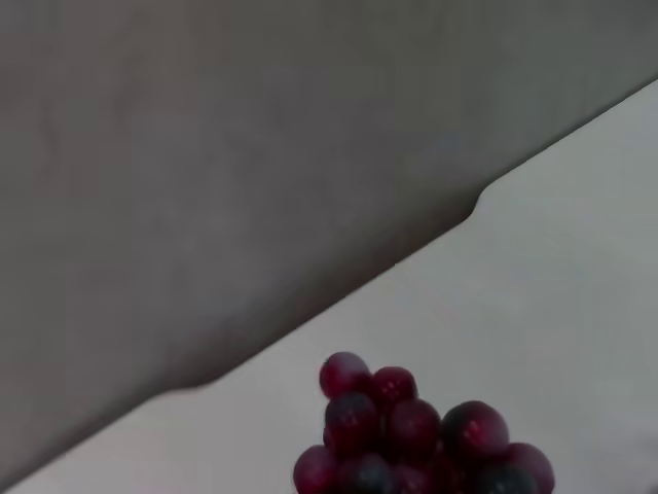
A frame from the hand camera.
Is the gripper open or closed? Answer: The gripper's fingers can't be seen in this photo, so it isn't possible to tell.
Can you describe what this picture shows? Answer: A bunch of dark red and purple grapes sits at the bottom of a dim view, against a pale surface whose notched edge runs diagonally beside a darker grey area.
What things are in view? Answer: There is a bunch of dark red grapes, a pale flat surface with a notched edge, and a darker grey area beyond it.
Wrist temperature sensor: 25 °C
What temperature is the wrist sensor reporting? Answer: 25 °C
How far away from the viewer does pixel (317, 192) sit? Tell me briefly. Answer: 553 millimetres, roughly.
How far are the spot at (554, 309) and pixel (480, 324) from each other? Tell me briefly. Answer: Around 66 millimetres, point to point.
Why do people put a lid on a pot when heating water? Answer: A lid keeps the heat in, so the water boils sooner.
